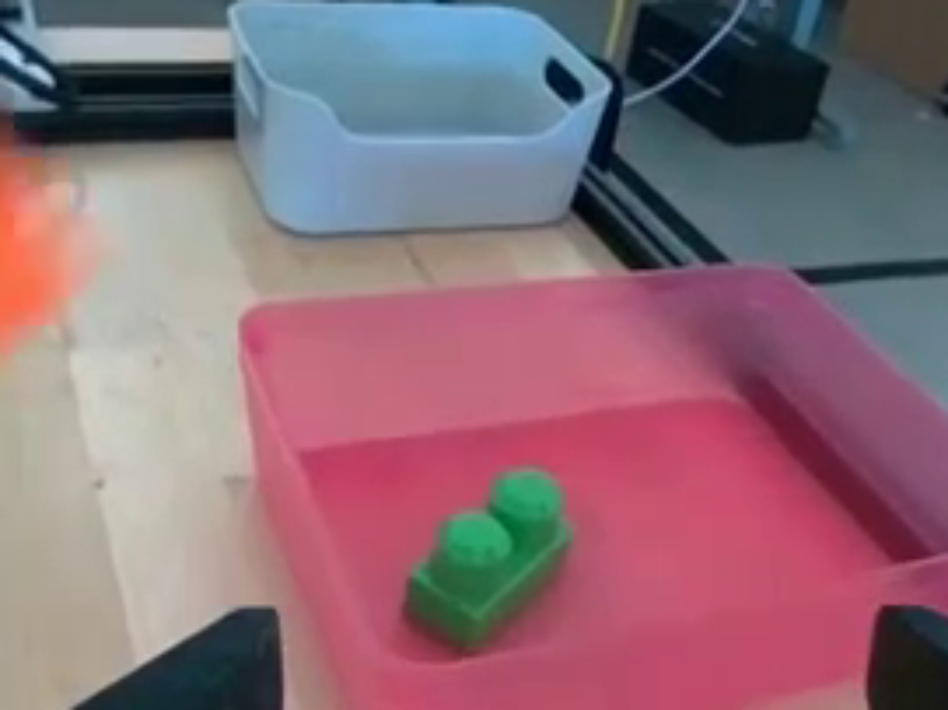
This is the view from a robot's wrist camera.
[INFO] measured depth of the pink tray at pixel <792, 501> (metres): 0.47
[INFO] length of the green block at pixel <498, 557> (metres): 0.07
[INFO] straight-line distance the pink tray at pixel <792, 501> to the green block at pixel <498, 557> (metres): 0.16
